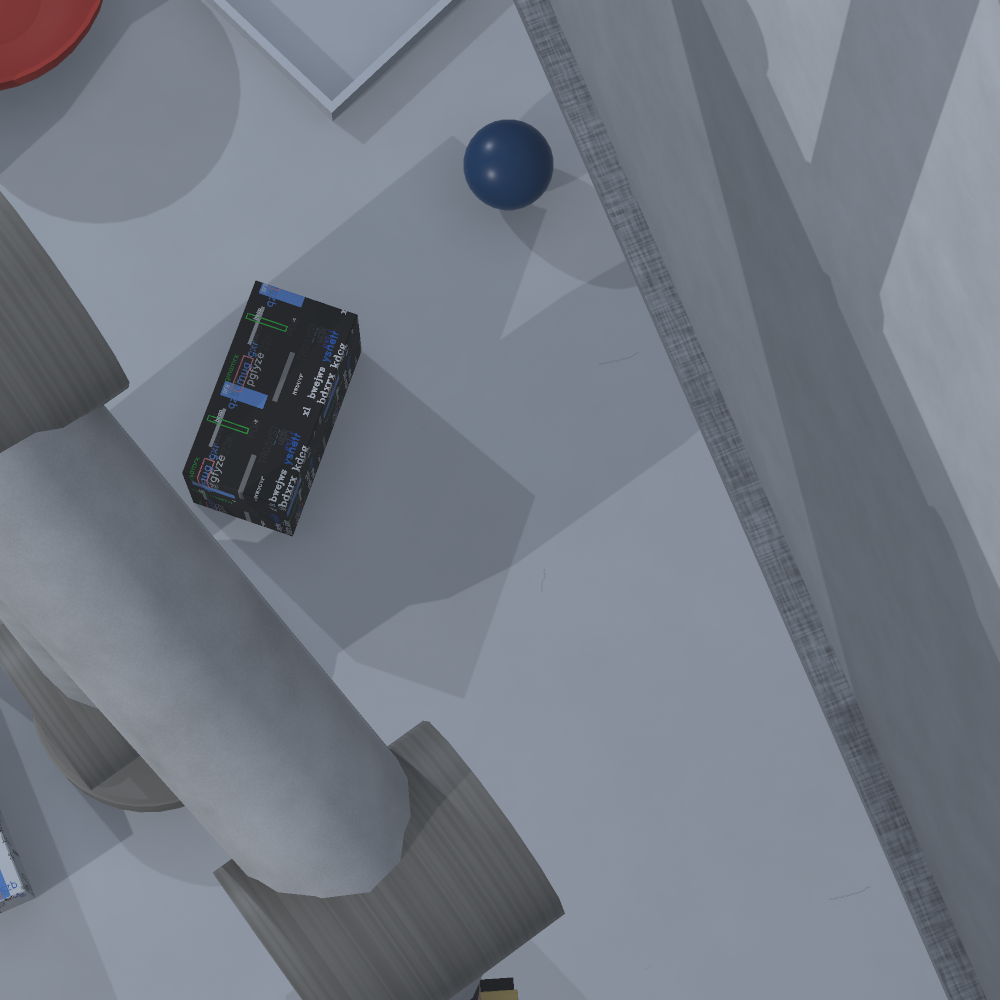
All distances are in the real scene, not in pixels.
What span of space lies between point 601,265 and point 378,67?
0.625 ft

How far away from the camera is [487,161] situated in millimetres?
1801

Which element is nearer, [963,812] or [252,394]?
[252,394]

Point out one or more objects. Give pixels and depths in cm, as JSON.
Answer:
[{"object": "box", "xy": [273, 408], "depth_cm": 173.5}]

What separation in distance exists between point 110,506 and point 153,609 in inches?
1.82

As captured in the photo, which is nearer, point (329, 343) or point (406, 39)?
point (329, 343)

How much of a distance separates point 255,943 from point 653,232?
3.290 feet

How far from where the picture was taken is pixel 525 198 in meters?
1.81

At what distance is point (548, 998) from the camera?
1.74 metres

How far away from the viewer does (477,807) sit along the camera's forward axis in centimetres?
123.1

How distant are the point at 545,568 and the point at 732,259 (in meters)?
0.57

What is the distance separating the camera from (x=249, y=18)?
187.3 cm

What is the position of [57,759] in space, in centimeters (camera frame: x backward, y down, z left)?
(-173.1, 15.4, 26.3)

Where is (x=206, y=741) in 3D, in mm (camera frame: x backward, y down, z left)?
(-1175, 97, 118)

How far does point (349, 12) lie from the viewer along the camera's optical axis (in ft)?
6.15

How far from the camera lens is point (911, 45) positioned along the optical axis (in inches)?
63.81

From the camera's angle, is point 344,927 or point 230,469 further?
point 230,469

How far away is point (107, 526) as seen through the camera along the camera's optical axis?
3.700ft
